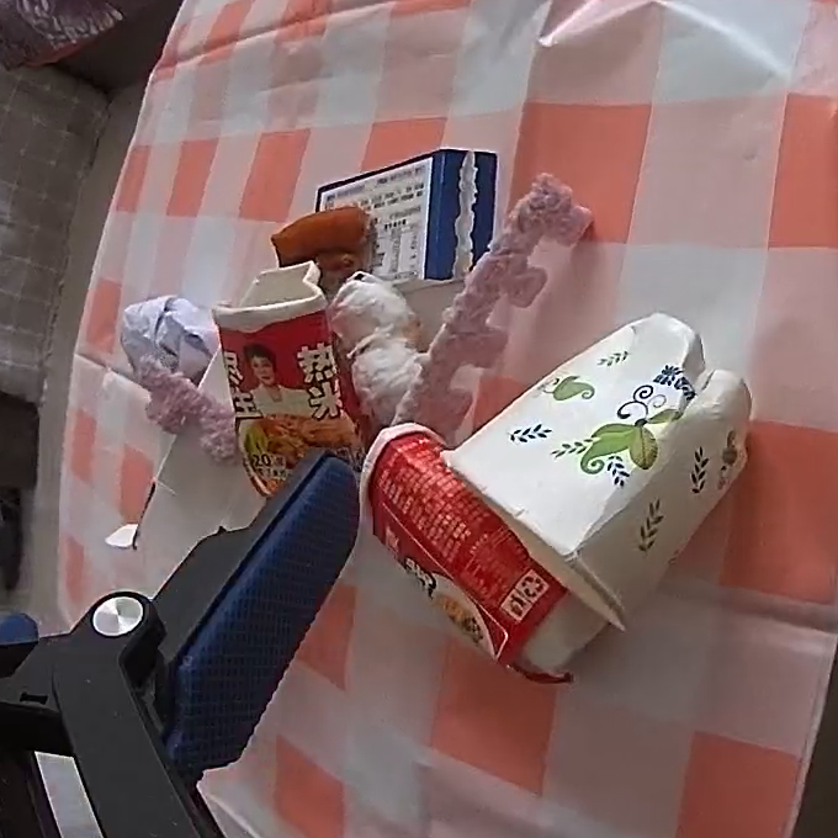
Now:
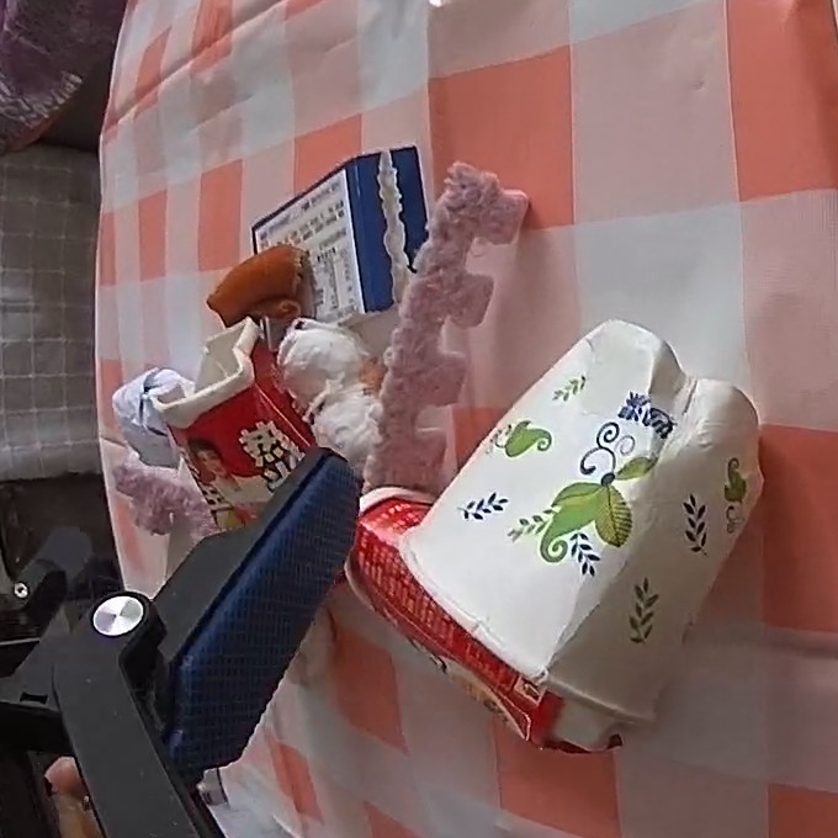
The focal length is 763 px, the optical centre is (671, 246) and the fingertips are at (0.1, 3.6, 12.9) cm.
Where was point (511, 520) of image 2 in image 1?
[554, 444]
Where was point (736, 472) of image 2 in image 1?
[732, 442]
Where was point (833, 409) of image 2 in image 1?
[812, 408]
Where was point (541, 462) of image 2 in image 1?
[584, 407]
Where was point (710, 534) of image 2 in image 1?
[706, 483]
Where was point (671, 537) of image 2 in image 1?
[681, 475]
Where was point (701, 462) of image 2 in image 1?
[712, 425]
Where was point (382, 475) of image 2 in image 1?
[414, 413]
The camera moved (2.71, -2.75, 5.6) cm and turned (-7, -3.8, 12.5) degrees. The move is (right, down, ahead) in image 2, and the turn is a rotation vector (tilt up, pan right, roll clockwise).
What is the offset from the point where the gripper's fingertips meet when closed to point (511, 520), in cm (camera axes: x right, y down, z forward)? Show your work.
In image 1: (554, 444)
Lens distortion: noticeable, but triangulation still works here
With the camera's turn undone = (554, 444) rotated by (7, 3.8, -12.5) degrees = (641, 361)
Shift in y = 361 − 520 = -159 px
Pixels from centre = 361 − 246 = 115 px
Depth = (focal length × move down − pixels from centre × move ahead) / shift = (763 × (-2.75) − 115 × 5.6) / (-159) = (-2098.25 − 644) / (-159) = -2742.25 / (-159) = 17.2 cm
Right of the camera ≈ -3.8 cm
Down from the camera ≈ 6.6 cm
From the fingertips = (right, down, depth) − fingertips = (-3.8, 6.6, 17.2) − (0.1, 3.6, 12.9) = (-3.9, 3.0, 4.3) cm
Is that point where the fingertips would close? no
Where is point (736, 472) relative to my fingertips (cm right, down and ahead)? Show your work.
In image 1: (732, 442)
Lens distortion: small
With the camera's turn undone = (732, 442) rotated by (7, 3.8, -12.5) degrees = (812, 324)
Shift in y = 324 − 472 = -148 px
Pixels from centre = 324 − 246 = 78 px
Depth = (focal length × move down − pixels from centre × move ahead) / shift = (763 × (-2.75) − 78 × 5.6) / (-148) = (-2098.25 − 436.8) / (-148) = -2535.05 / (-148) = 17.1 cm
Right of the camera ≈ 1.5 cm
Down from the camera ≈ 5.3 cm
From the fingertips = (right, down, depth) − fingertips = (1.5, 5.3, 17.1) − (0.1, 3.6, 12.9) = (1.4, 1.7, 4.2) cm
Is that point where the fingertips would close? no
